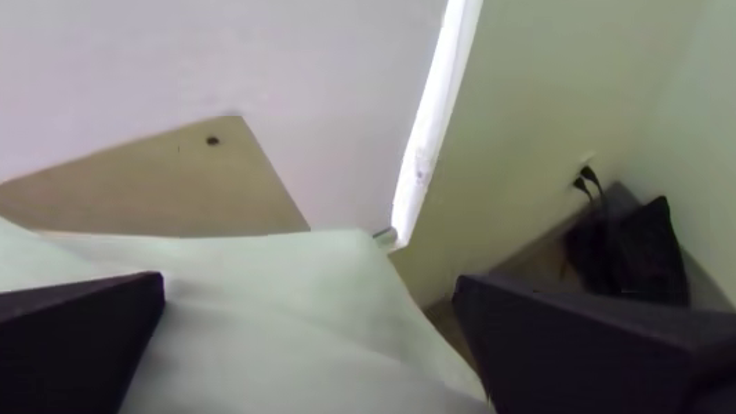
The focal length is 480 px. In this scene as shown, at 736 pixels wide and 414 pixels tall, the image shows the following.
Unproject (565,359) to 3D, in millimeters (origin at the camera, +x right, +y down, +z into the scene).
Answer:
(33, 25, 71)

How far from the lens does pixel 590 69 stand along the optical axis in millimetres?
676

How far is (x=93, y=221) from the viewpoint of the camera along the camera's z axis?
0.629 feet

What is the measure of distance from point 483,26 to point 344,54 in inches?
6.08

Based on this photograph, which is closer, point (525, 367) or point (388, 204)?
point (525, 367)

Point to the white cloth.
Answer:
(271, 405)

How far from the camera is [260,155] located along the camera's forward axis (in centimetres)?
24.0

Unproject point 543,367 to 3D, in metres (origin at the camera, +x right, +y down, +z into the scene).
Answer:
(0.031, 0.029, 0.077)

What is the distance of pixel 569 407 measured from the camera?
0.068 m

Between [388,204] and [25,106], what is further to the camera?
[388,204]

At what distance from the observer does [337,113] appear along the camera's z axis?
1.519 ft

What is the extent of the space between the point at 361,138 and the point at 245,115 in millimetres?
158

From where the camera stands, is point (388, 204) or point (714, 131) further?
point (714, 131)

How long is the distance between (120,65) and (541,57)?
48.9cm

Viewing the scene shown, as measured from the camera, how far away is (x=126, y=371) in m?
0.085

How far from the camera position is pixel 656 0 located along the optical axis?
667 mm

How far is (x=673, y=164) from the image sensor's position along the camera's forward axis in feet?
3.838

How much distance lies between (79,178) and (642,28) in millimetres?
868
